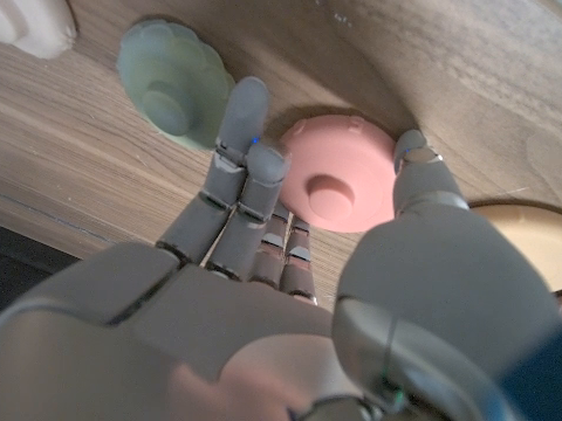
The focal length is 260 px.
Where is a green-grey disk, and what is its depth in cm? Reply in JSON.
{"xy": [175, 80], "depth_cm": 12.3}
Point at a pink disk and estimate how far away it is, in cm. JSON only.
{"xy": [340, 185], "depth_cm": 13.2}
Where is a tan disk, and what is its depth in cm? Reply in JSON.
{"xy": [540, 239], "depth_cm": 14.1}
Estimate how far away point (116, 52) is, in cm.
14.5
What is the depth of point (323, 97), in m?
0.129
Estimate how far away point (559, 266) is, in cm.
15.1
